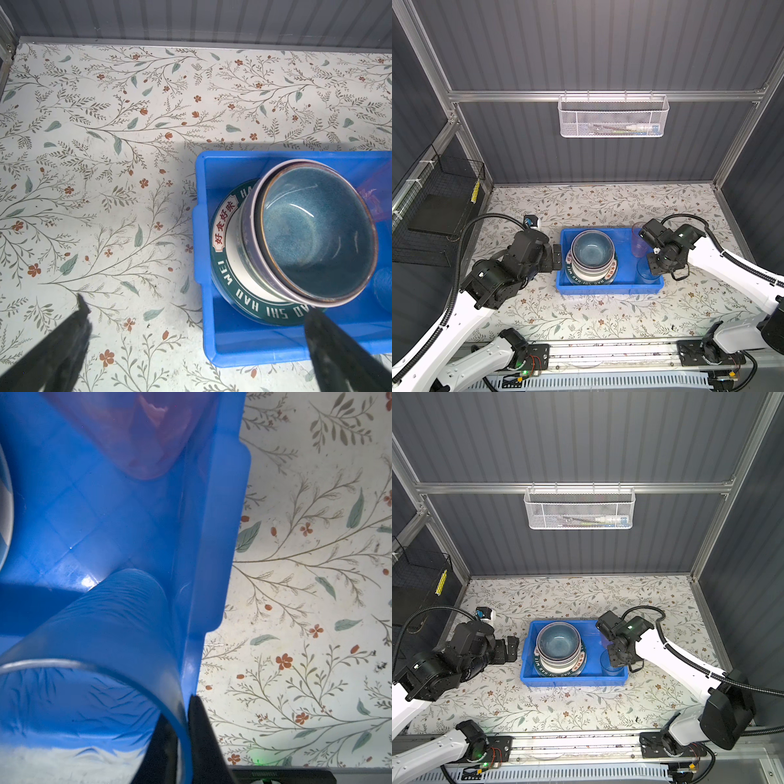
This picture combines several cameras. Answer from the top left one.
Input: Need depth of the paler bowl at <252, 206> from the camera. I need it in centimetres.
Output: around 23.7 cm
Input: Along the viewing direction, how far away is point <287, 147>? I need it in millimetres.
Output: around 446 mm
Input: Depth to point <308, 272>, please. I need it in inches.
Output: around 10.7 in
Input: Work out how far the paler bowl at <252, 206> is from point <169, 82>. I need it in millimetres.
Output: around 365 mm
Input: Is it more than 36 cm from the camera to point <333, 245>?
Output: no
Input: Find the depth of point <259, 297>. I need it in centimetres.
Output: around 30.4 cm
